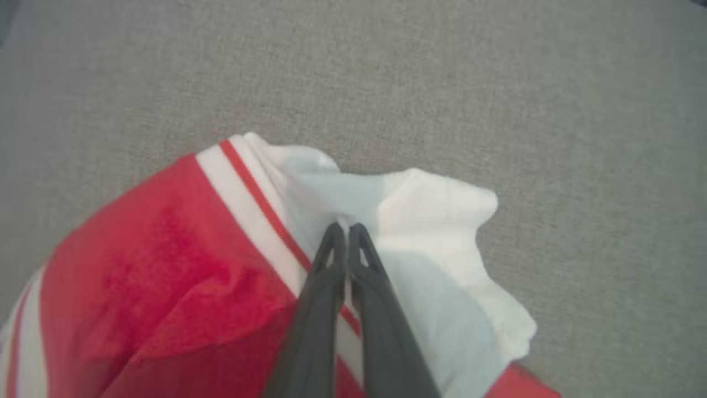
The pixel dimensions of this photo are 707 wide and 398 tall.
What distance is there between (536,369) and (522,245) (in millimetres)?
59

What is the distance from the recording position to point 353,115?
134 millimetres

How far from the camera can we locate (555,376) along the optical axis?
126 millimetres

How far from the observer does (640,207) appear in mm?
140

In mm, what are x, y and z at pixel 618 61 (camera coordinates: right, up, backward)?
(161, 79, -155)

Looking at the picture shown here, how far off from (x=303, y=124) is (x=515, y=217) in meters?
0.113

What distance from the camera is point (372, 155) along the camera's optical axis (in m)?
0.131

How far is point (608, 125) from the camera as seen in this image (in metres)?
0.146

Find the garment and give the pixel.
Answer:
(166,276)

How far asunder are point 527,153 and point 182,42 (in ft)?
0.605

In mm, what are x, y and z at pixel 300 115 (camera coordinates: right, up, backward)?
(-24, 37, -132)

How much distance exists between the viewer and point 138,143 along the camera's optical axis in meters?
0.128

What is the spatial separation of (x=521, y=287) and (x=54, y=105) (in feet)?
0.811

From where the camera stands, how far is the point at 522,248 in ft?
0.430

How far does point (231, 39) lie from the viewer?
0.449 ft
